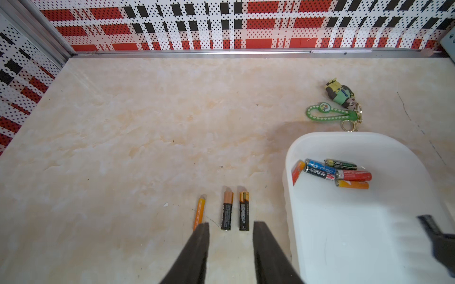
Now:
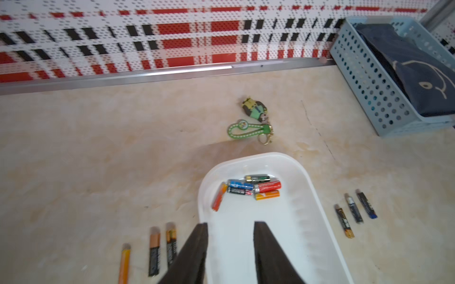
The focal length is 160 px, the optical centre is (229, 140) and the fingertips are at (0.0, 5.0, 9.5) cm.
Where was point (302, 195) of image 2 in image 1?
[404, 193]
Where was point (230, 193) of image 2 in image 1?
[308, 172]
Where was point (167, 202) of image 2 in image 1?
[240, 167]
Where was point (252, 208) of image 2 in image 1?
[333, 194]
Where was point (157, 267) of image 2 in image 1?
[230, 223]
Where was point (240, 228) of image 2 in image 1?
[319, 210]
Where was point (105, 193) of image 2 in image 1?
[187, 146]
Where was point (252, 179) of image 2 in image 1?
[334, 163]
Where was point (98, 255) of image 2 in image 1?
[177, 197]
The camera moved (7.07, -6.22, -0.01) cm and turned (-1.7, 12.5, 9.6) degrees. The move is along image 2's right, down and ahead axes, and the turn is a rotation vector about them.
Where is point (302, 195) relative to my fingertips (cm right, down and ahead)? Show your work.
Match in image 1: (404, 193)
Lens distortion: small
Without the rotation = (404, 193) rotated by (1.7, -12.5, -9.6) degrees = (345, 157)
Parallax in x = 345 − 302 = 43 px
Pixels from centre = 345 − 229 = 116 px
Depth = (focal length × move right − pixels from centre × move ahead) / parallax = (160 × 7.07 − 116 × (-0.01)) / 43 = (1131.2 − (-1.16)) / 43 = 1132.36 / 43 = 26.3 cm
Right of the camera ≈ 12.1 cm
Down from the camera ≈ 8.6 cm
From the fingertips = (right, down, depth) − fingertips = (12.1, 8.6, 26.3) − (0.0, 5.0, 9.5) = (12.1, 3.6, 16.8) cm
Between the fingers? no
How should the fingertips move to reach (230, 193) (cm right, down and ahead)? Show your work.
Match in image 1: (308, 172)
Lens distortion: small
Without the rotation = (308, 172) rotated by (1.7, -12.5, -9.6) degrees = (272, 155)
Parallax in x = 272 − 230 = 42 px
Pixels from centre = 272 − 229 = 43 px
Depth = (focal length × move right − pixels from centre × move ahead) / parallax = (160 × 7.07 − 43 × (-0.01)) / 42 = (1131.2 − (-0.43)) / 42 = 1131.63 / 42 = 26.9 cm
Right of the camera ≈ 0.2 cm
Down from the camera ≈ 8.3 cm
From the fingertips = (right, down, depth) − fingertips = (0.2, 8.3, 26.9) − (0.0, 5.0, 9.5) = (0.2, 3.3, 17.4) cm
Between the fingers? no
